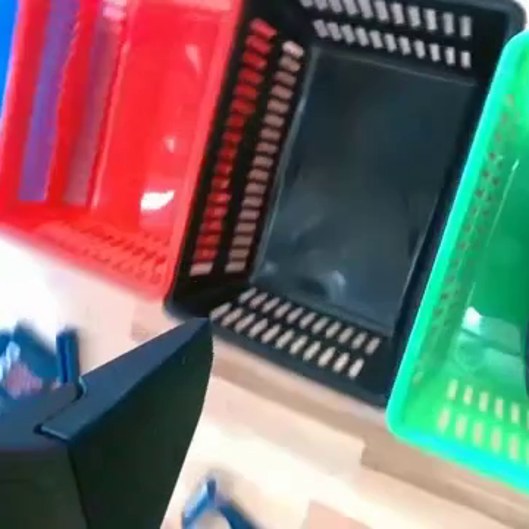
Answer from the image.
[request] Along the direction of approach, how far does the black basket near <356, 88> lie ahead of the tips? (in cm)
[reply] 15.3cm more.
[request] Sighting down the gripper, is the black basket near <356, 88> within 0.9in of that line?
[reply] nope
